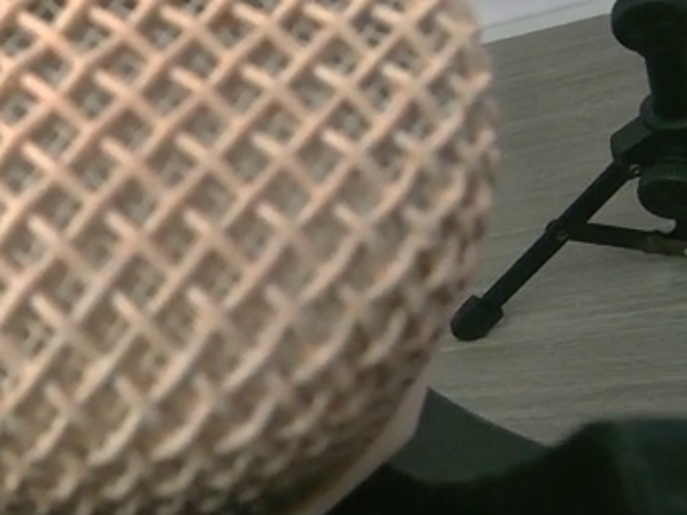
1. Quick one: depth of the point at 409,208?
Its depth is about 0.065 metres.
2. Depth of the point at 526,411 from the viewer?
0.356 metres.
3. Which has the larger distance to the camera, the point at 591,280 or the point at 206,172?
I'd go with the point at 591,280.
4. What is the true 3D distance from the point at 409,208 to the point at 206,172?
I'd say 0.015 metres.
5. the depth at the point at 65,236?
It's roughly 0.057 metres from the lens.
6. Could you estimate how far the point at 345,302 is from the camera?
0.063 metres or so.
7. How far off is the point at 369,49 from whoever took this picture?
Roughly 0.066 metres from the viewpoint.
